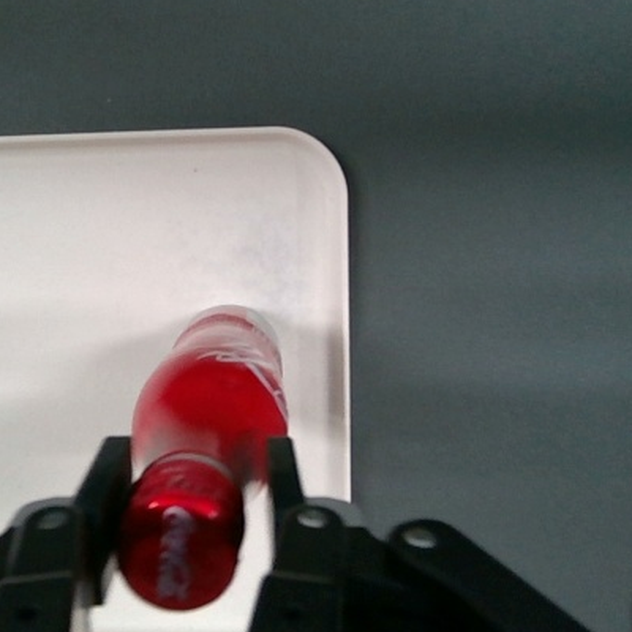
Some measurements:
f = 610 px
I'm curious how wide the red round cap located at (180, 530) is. 25 millimeters
